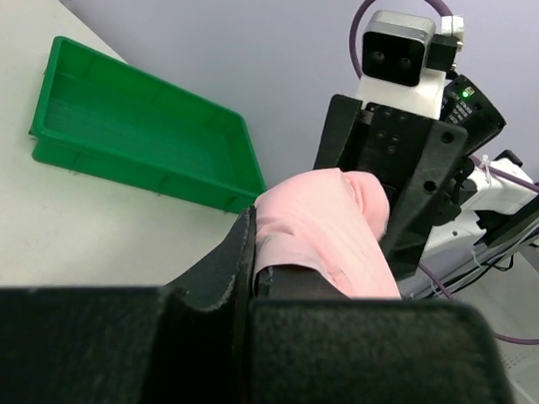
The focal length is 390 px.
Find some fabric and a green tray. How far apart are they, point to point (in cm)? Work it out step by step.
Fabric: pixel (321, 221), depth ≈ 13.9 cm
Green tray: pixel (113, 122), depth ≈ 65.6 cm
Offset across the image ≈ 31.2 cm
Depth offset = 65.6 − 13.9 = 51.7 cm
Distance = √(offset across the image² + depth offset²) = √(31.2² + 51.7²) = 60.4 cm
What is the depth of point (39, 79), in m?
0.615
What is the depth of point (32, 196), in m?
0.471
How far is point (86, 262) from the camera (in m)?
0.457
